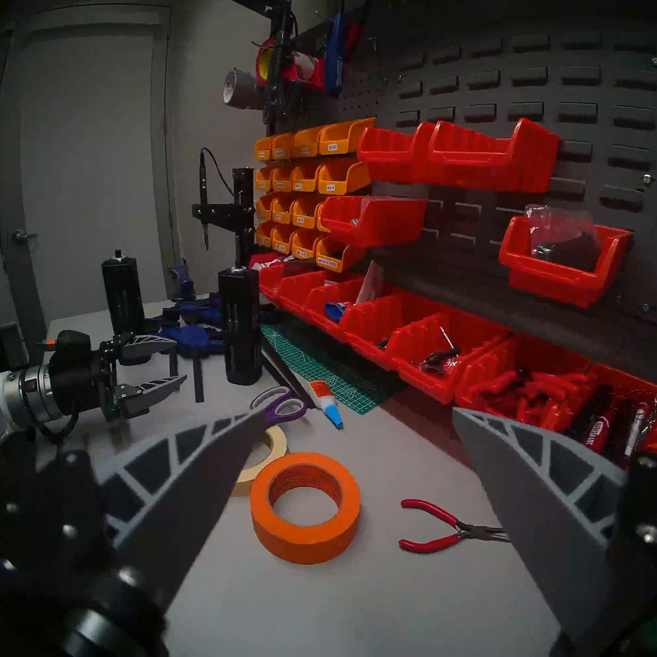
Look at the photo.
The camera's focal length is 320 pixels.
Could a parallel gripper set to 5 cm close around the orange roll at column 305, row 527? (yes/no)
no

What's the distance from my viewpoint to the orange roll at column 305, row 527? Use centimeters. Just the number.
28.8

